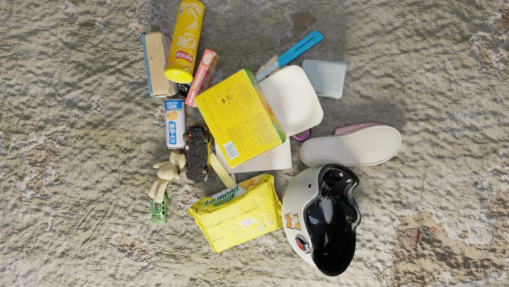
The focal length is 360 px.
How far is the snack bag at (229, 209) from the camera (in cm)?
98.3
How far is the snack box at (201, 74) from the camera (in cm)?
97.9
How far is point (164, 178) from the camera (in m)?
0.968
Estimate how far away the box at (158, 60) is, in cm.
97.8
